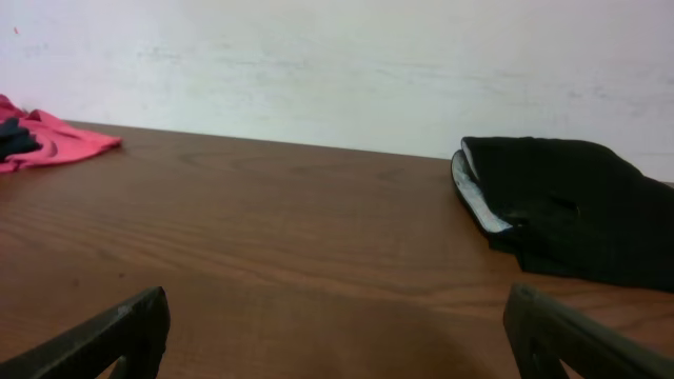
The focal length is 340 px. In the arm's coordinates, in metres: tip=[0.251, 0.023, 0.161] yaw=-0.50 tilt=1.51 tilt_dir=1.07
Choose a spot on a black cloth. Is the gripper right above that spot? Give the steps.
Black cloth: at (588, 212)
Going straight down, the gripper lands: below the image
Gap right in the image ≈ 0.302 m
Gap up in the image ≈ 0.275 m
Image right, in the arm's axes = (cos(yaw), sin(yaw)) = (cos(-0.50), sin(-0.50)) = (0.878, -0.479)
Image up, in the arm's axes = (-sin(yaw), cos(yaw)) = (0.479, 0.878)
Move = gap right × image right + gap up × image up = 0.302 × (0.878, -0.479) + 0.275 × (0.479, 0.878) = (0.397, 0.097) m
Goal = tip + move = (0.251, 0.023) + (0.397, 0.097) = (0.648, 0.120) m
Distance to move = √(0.397² + 0.097²) = 0.409 m
Lined up (within 0.02 m)? 0.409 ≥ 0.02, so no
